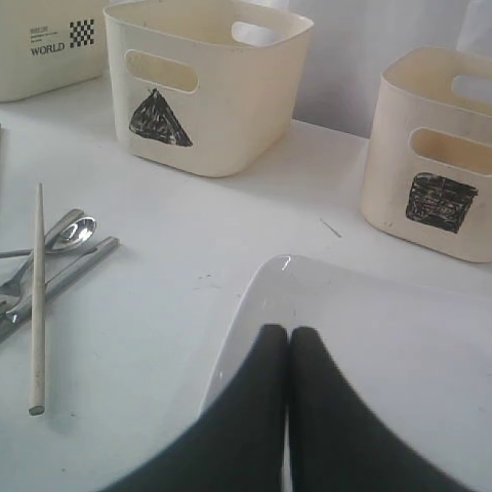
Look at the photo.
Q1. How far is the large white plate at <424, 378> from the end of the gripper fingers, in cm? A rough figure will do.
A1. 27 centimeters

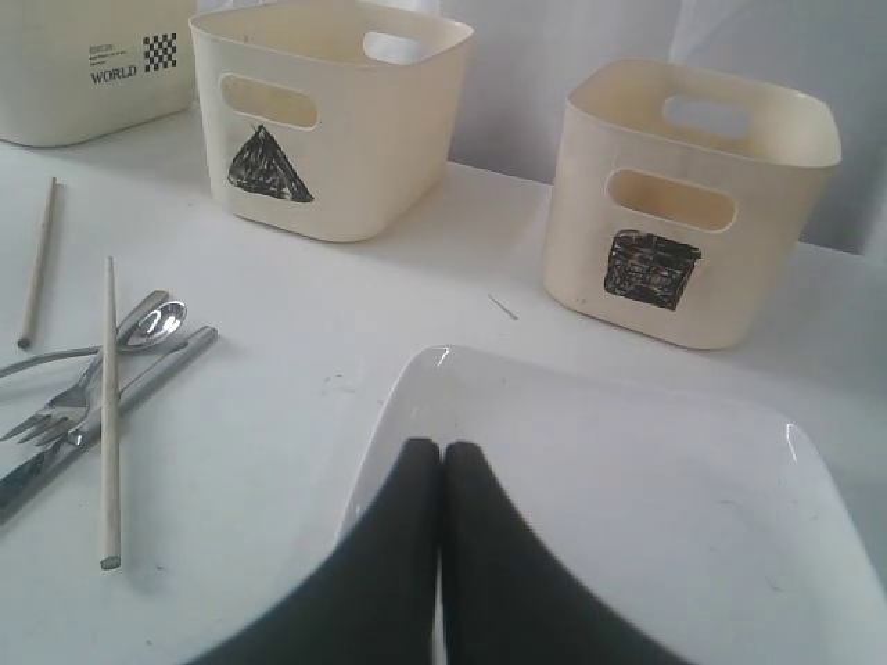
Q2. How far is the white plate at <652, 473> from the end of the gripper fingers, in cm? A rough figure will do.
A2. 29 centimeters

